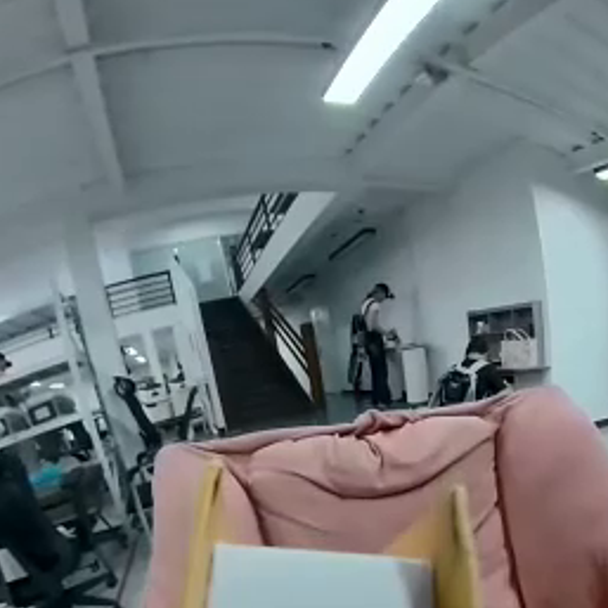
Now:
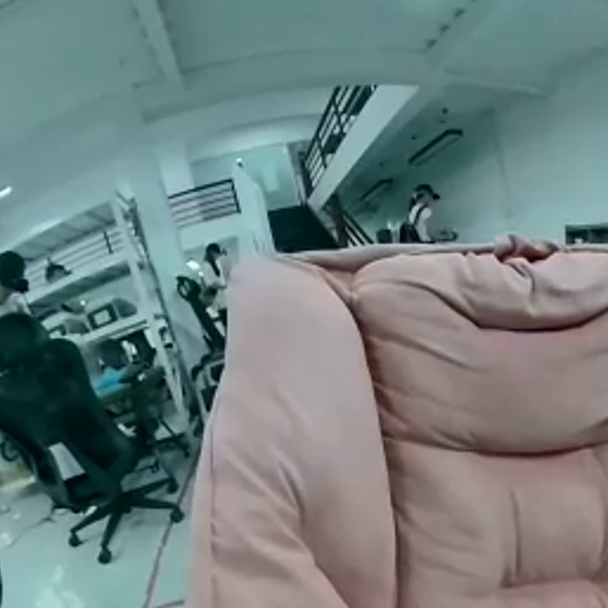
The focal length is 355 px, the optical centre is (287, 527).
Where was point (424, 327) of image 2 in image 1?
[299, 506]
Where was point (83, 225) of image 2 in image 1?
[27, 322]
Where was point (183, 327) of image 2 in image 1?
[119, 422]
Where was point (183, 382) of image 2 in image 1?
[120, 475]
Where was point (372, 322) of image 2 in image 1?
[261, 501]
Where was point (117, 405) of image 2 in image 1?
[56, 499]
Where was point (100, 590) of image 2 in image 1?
out of view
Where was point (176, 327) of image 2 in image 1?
[112, 420]
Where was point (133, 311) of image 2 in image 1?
[72, 407]
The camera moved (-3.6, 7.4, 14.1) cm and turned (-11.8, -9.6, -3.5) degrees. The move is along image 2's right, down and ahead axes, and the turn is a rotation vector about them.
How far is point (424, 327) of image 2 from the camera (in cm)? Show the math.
Same point in image 1: (299, 506)
Lens distortion: too large to triangulate
Estimated depth ~ 30.9 cm
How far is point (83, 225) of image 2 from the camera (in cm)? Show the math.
Same point in image 1: (27, 322)
Lens distortion: too large to triangulate
Estimated depth ~ 183.0 cm
